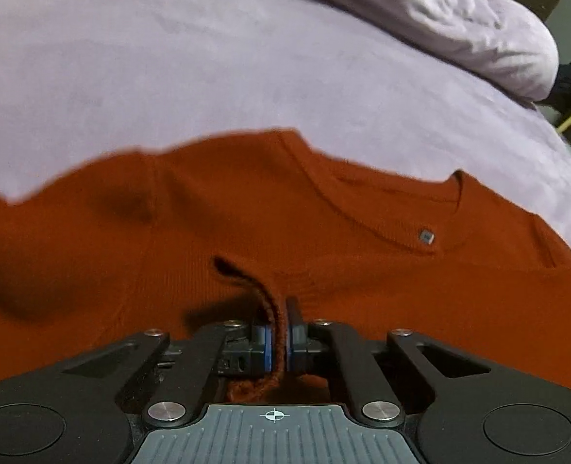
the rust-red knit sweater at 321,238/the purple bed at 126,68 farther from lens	The purple bed.
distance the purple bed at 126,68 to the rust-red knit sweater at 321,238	0.205 m.
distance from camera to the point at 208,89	0.269 m.
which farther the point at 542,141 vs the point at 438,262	The point at 542,141.
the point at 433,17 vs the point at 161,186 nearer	The point at 161,186.
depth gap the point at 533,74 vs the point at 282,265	0.434 m.
